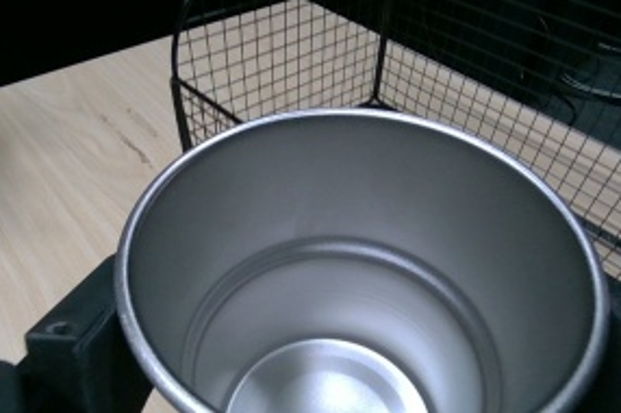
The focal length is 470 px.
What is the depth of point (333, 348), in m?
0.127
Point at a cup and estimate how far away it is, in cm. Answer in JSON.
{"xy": [357, 333], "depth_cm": 12.5}
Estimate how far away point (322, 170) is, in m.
0.098
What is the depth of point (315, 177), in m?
0.099
